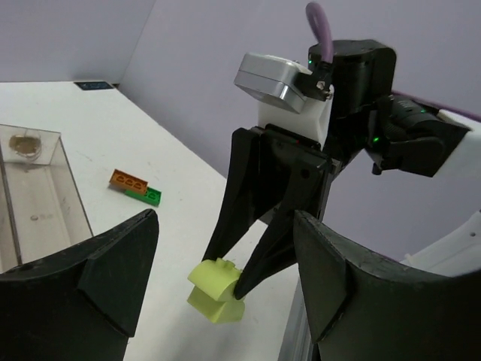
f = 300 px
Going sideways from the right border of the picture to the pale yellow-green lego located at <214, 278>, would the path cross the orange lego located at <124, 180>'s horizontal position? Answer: No.
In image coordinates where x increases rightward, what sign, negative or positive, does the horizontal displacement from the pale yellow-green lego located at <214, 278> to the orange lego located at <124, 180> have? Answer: Negative.
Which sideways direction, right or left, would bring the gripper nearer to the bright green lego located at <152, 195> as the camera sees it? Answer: Left.
